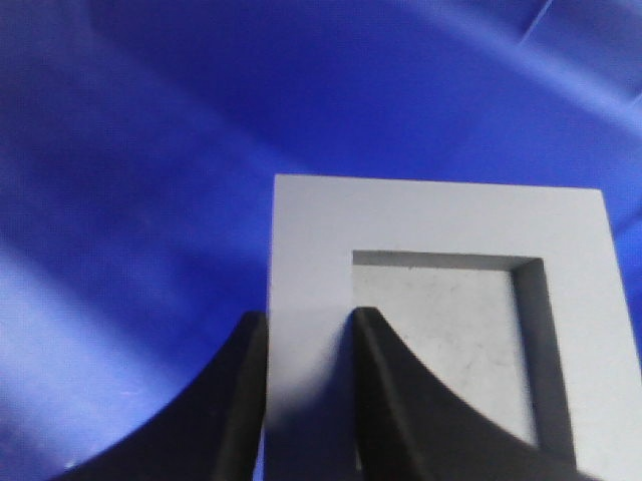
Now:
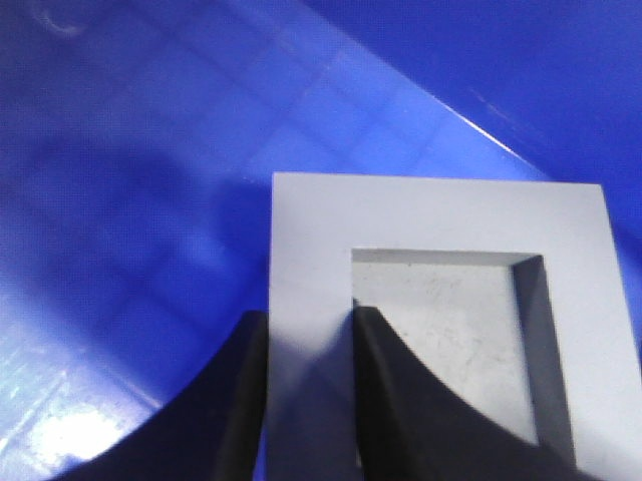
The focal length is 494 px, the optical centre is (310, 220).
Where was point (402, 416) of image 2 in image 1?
on the gripper
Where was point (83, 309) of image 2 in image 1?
[146, 341]
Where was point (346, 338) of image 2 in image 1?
moved
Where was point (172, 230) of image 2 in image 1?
[203, 291]
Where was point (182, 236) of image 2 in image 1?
[209, 295]
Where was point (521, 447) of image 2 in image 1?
on the gripper
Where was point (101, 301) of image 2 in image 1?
[157, 336]
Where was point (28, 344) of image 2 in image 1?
[111, 363]
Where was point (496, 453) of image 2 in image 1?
on the gripper
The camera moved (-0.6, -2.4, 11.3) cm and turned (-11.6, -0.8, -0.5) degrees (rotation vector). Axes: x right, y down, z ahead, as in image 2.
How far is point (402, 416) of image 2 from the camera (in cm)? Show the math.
Same point in image 1: it moves with the camera, so can't triangulate
Depth ≈ 7.4 cm
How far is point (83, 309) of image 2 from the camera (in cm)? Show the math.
Same point in image 1: (146, 341)
Lens distortion: small
Without the rotation = (146, 341) rotated by (11.6, 0.8, 0.5) degrees = (157, 237)
Shift in x = 157 - 83 = 74 px
Pixels from centre = 157 - 310 = -153 px
Depth = (focal length · move right - pixels from centre · move ahead) / shift = (494 · (-0.6) - (-153) · 11.3) / 74 = (-296.4 - (-1728.9)) / 74 = 1432.5 / 74 = 19.4 cm
